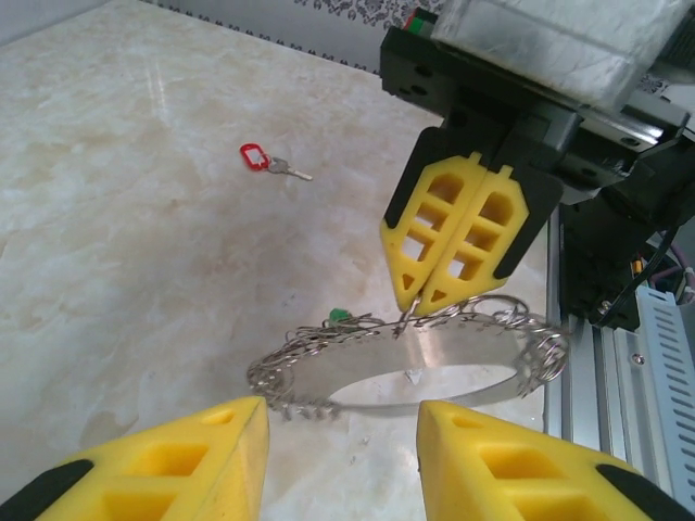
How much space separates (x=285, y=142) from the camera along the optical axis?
1.623 feet

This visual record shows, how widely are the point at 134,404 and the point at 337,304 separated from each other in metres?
0.166

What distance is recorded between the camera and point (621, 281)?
0.413 meters

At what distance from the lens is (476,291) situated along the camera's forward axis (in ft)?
0.517

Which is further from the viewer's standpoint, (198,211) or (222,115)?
(222,115)

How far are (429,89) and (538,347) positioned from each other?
0.373 ft

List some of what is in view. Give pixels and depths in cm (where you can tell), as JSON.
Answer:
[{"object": "keyring", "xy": [456, 368]}, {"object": "green key", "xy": [338, 316]}, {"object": "red key", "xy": [261, 160], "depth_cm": 46.2}]

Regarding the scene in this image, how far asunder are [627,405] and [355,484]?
23.1 centimetres

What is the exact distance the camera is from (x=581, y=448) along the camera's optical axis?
0.069m

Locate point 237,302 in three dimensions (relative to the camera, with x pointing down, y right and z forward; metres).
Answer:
(0.031, -0.083, 0.345)

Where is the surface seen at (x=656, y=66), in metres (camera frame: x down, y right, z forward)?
(-0.039, 0.063, 0.084)

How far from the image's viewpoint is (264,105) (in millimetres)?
541

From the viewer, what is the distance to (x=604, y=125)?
0.464 feet

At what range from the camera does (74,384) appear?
28.2cm

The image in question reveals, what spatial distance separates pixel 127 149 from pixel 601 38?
1.518ft

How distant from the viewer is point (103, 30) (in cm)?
60.5

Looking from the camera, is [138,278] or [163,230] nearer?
[138,278]

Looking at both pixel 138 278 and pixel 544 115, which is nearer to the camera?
pixel 544 115
